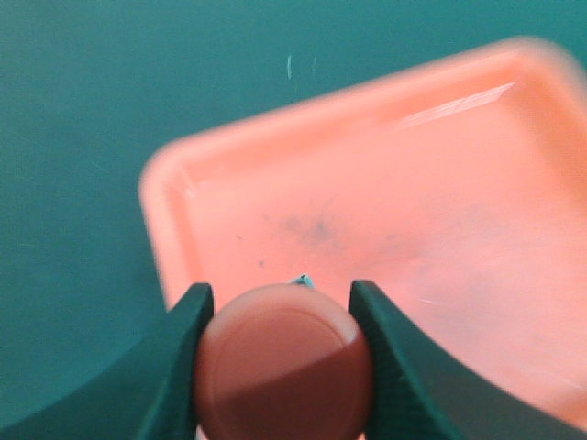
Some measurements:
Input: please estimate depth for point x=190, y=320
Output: Roughly 3.7 in
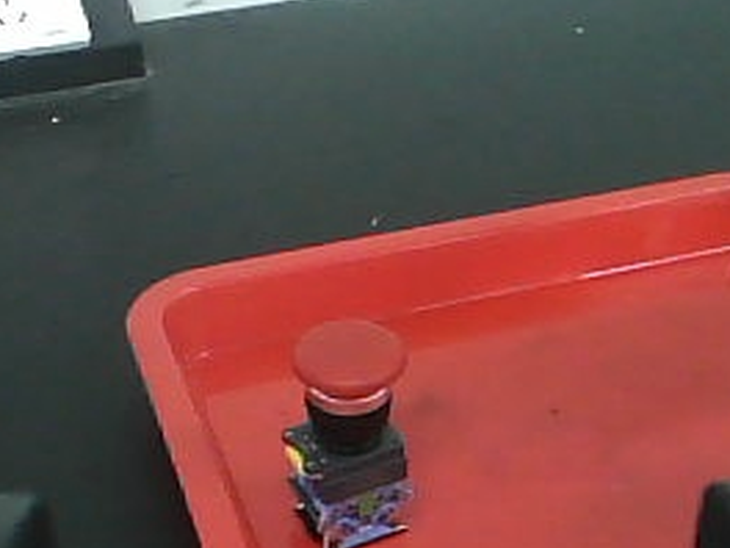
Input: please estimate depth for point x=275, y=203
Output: Roughly 28.0 in
